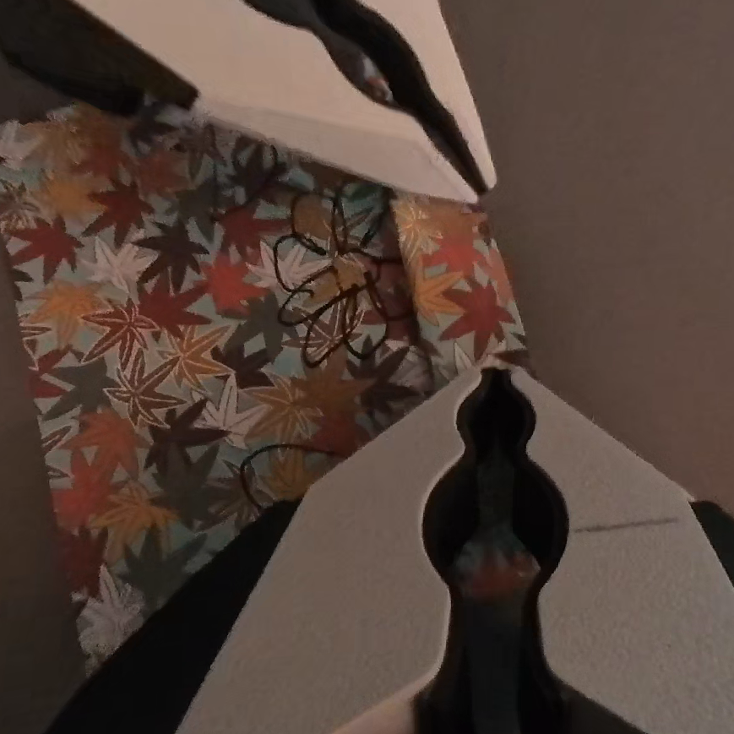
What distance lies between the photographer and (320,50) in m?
0.145

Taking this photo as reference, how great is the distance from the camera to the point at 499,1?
0.197 metres

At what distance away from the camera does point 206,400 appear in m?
0.165

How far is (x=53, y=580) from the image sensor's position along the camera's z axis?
0.155 meters

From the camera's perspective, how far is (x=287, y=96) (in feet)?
0.474

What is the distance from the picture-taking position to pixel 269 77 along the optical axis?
14.3 cm

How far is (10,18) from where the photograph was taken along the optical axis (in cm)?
13.0

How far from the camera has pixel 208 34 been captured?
5.45 inches
